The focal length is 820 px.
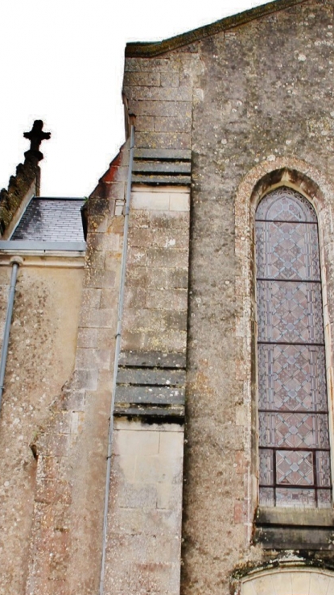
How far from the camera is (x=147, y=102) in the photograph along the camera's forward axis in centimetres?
1056

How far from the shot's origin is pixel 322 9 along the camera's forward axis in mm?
11399

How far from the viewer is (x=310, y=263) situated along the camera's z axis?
32.6 ft

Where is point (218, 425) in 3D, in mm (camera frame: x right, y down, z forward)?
(548, 1362, 8605)

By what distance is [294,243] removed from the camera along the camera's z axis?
10075mm

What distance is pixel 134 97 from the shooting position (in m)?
10.6

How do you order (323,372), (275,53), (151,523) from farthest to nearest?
(275,53) → (323,372) → (151,523)

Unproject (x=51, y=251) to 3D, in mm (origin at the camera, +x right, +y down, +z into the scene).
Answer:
(-1415, -558, 10195)

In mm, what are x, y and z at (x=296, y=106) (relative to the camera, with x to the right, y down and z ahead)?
(1663, -2432, 10638)

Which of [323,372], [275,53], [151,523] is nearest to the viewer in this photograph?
[151,523]

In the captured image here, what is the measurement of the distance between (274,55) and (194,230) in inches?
114

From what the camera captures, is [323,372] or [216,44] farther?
[216,44]

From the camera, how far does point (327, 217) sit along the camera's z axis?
9993 mm

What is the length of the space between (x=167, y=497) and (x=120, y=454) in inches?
24.9

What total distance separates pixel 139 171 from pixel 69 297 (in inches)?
68.4

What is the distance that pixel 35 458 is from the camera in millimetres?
8953

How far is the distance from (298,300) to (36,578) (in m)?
4.32

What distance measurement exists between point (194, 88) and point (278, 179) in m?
1.64

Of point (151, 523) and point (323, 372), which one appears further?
point (323, 372)

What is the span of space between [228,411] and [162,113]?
4014mm

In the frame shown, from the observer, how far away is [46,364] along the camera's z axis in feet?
31.4

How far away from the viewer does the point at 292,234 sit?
10132 millimetres

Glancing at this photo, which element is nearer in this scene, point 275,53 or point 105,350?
point 105,350
